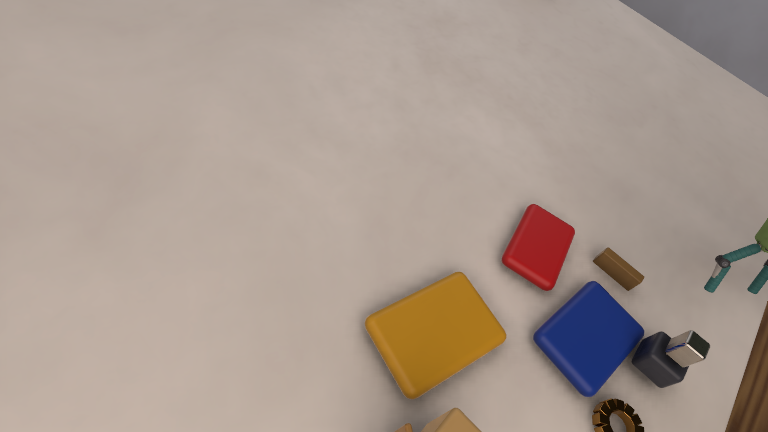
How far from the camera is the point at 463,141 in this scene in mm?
940

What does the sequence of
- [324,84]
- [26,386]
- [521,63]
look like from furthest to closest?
[521,63] > [324,84] > [26,386]

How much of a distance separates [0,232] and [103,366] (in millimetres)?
246

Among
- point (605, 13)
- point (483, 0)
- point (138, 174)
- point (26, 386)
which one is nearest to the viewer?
point (26, 386)

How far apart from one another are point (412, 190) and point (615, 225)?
0.425 m

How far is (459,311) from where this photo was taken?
2.232 feet

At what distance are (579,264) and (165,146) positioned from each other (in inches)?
29.66

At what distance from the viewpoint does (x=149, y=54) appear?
863 millimetres

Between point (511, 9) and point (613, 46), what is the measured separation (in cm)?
32.2

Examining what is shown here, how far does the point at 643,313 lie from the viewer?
801 mm

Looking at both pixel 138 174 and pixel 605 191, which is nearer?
pixel 138 174

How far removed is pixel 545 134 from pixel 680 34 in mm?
1795

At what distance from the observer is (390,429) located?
592mm

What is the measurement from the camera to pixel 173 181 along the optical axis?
2.365 feet

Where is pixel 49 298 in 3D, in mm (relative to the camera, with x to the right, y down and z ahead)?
(-429, 106, 581)

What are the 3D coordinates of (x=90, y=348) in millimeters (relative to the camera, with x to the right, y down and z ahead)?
(-363, 164, 561)

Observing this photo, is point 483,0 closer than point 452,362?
No

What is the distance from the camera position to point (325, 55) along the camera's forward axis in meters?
0.988

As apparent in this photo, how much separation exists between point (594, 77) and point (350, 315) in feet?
3.162

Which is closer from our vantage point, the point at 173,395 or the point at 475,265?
the point at 173,395

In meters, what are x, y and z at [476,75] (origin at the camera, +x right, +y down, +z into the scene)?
(0.221, -0.335, 1.082)

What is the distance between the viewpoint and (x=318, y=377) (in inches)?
23.90

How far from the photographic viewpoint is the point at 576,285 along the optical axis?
80.0 cm
